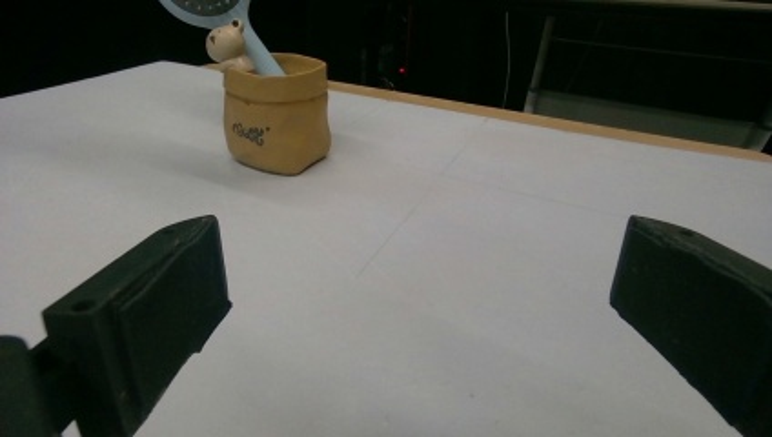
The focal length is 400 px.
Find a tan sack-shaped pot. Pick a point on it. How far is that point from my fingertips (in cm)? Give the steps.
Where the fingertips would meet: at (416, 241), depth ≈ 11.2 cm
Tan sack-shaped pot: at (277, 126), depth ≈ 28.6 cm
Ahead = object depth − fingertip depth = 28.6 − 11.2 = 17.4 cm
Right of the fingertips ≈ -8.7 cm
Down from the fingertips ≈ -7.3 cm
Total distance = √(ahead² + right² + down²) = √(17.4² + (-8.7)² + (-7.3)²) = 20.8 cm
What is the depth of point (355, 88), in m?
0.557
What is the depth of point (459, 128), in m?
0.401
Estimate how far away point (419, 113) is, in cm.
43.8
